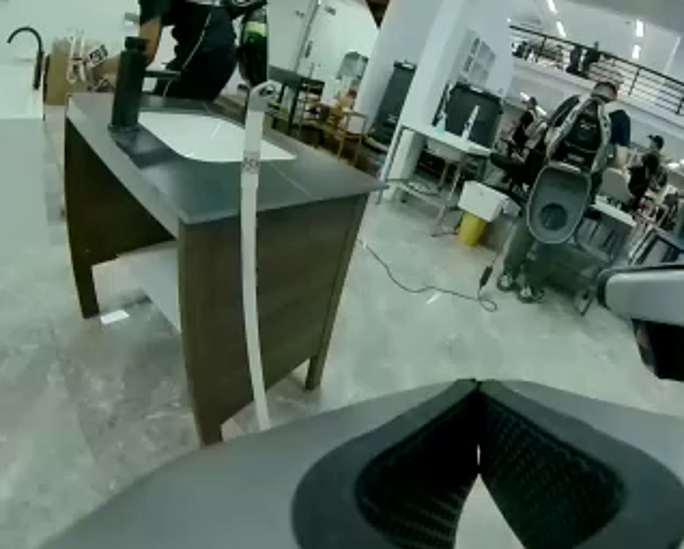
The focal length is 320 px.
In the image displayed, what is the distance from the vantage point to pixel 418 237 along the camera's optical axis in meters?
2.387

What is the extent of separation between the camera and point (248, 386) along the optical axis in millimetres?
811

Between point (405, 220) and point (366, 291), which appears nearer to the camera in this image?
point (366, 291)

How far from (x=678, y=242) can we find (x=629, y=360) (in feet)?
4.099

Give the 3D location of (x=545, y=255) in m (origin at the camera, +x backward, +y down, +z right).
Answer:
(-1.857, -0.100, 1.319)

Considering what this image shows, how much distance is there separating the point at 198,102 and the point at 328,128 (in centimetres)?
252.8

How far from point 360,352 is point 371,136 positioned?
273.8 centimetres

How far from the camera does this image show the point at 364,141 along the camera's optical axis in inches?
126.12

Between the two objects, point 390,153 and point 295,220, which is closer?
point 295,220

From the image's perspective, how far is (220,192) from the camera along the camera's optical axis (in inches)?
19.41

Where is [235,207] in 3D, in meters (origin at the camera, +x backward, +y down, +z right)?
(-0.468, -0.088, -0.150)

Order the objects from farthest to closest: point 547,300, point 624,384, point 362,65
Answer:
point 362,65 > point 547,300 > point 624,384

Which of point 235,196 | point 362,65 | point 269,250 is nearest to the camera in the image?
point 235,196

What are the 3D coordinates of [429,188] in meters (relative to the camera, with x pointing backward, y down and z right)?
(-2.816, -0.779, 0.758)

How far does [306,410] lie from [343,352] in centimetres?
29.5

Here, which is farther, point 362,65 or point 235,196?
point 362,65

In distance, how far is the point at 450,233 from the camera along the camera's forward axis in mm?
2610

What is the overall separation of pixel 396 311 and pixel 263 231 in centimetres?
110.5

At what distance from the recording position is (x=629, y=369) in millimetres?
1433

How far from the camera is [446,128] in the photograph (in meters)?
2.695

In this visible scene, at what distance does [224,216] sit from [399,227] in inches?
83.26

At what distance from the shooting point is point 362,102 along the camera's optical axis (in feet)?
10.799

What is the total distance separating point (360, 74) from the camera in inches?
160.28
